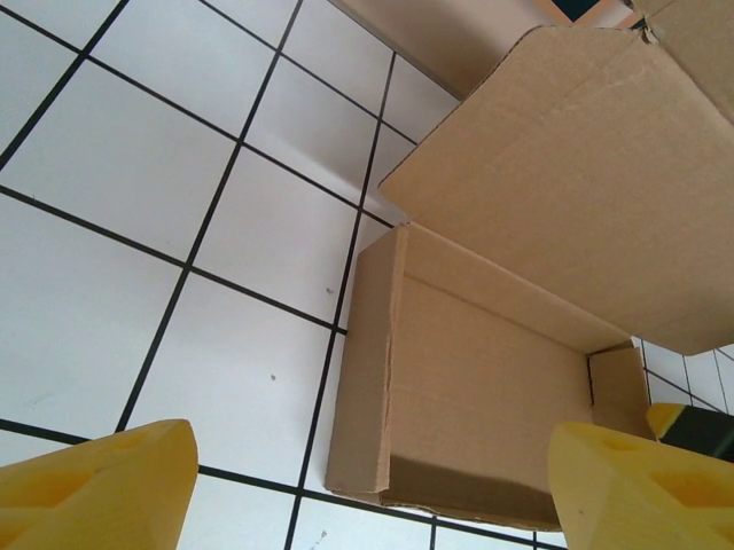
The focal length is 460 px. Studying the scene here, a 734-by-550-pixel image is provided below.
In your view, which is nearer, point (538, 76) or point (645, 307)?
point (538, 76)

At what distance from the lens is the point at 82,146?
247 mm

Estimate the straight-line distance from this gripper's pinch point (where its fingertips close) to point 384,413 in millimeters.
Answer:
148

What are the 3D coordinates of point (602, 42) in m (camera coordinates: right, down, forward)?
(0.099, -0.098, 0.187)

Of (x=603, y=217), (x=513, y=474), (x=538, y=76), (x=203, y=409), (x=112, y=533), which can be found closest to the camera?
(x=112, y=533)

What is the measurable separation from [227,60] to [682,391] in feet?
2.016

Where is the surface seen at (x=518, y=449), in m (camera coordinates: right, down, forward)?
(0.120, 0.135, 0.352)

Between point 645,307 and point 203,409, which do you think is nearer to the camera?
point 203,409

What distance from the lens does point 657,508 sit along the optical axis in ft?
0.201

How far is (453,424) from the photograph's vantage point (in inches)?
12.74

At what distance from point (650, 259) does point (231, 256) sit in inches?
10.87

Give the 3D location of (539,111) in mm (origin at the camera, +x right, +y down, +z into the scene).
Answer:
(84, -79, 216)

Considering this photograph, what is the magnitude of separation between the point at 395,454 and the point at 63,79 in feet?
0.973

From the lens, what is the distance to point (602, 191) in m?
0.257

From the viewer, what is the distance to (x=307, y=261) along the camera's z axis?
0.305 meters

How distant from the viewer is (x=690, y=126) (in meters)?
0.218

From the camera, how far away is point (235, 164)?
299mm

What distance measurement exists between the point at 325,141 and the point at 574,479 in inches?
12.27

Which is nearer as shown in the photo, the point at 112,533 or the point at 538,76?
the point at 112,533

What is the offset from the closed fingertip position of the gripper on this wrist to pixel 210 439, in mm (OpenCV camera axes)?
(-81, 50, 140)

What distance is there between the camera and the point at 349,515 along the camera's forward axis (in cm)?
26.2

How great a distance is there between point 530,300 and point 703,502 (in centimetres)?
30.2

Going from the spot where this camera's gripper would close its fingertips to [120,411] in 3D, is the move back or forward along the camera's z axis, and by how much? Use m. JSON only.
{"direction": "forward", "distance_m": 0.122}

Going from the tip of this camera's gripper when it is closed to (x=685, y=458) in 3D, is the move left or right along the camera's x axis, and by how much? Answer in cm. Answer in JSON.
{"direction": "right", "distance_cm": 5.1}

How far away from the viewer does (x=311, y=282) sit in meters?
0.301

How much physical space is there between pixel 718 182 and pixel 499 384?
0.656ft

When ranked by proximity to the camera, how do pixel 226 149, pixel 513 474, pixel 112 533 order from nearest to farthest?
pixel 112 533 → pixel 226 149 → pixel 513 474
